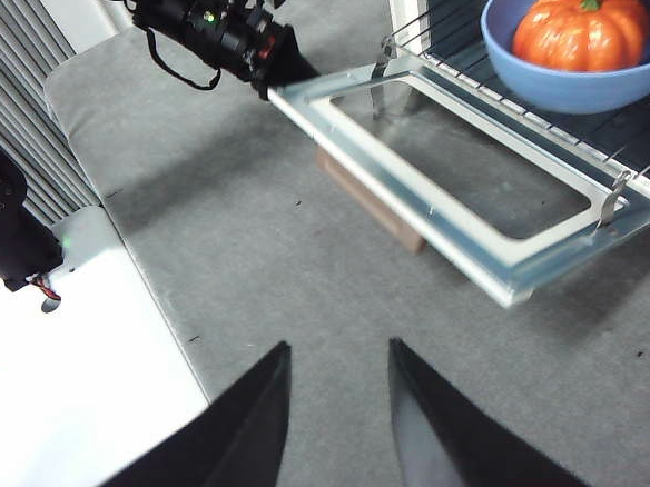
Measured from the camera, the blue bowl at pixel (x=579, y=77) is 0.29 m away.
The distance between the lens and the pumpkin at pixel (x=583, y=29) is 0.31 m.
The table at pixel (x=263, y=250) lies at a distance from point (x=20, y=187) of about 0.21 m.
